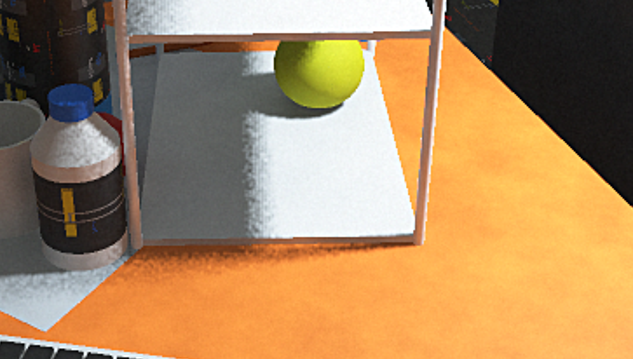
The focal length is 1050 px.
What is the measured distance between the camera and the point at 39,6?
30.71 inches

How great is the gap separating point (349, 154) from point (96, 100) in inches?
8.35

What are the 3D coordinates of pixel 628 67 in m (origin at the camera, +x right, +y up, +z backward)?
(0.311, 0.113, -1.074)

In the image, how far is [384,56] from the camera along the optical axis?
1025 millimetres

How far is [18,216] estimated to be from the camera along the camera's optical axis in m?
0.762

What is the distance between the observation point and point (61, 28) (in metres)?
0.795

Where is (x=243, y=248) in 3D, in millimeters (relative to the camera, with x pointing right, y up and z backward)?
(-53, -50, -769)

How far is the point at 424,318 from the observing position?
0.714 meters

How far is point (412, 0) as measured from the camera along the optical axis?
28.51 inches

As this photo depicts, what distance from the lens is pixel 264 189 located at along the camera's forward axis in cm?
82.1

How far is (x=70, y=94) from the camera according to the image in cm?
69.6

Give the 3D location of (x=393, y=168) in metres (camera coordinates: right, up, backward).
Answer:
(0.061, 0.009, -0.851)

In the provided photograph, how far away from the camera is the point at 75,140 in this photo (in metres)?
0.693
